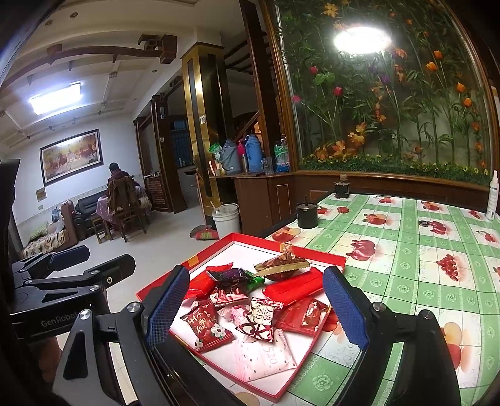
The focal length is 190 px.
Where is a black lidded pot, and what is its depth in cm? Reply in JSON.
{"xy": [307, 215], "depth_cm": 49.9}
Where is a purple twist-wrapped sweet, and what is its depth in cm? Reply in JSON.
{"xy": [230, 276], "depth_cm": 26.4}
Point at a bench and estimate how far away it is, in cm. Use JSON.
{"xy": [406, 265], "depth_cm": 27.5}
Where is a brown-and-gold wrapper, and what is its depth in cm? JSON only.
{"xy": [283, 265], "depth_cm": 27.7}
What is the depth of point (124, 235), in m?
2.619
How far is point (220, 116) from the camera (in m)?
2.137
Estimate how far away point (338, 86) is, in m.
1.122
